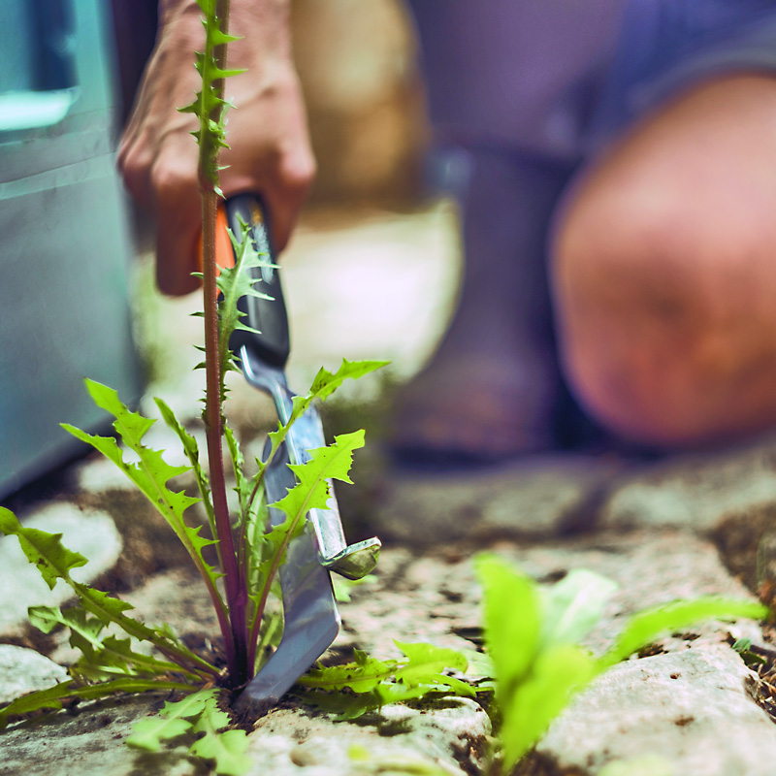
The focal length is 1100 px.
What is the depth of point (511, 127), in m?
1.112
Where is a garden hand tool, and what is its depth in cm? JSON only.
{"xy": [278, 477], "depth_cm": 59.4}
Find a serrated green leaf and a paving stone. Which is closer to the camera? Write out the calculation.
Serrated green leaf: at (149, 475), depth ~ 56.4 cm
Paving stone: at (495, 501), depth ~ 91.2 cm
Depths: 56.4 < 91.2
Answer: serrated green leaf
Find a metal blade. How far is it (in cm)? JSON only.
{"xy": [297, 606], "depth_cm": 56.0}
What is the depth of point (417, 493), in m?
0.927
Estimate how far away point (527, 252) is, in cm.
117.0
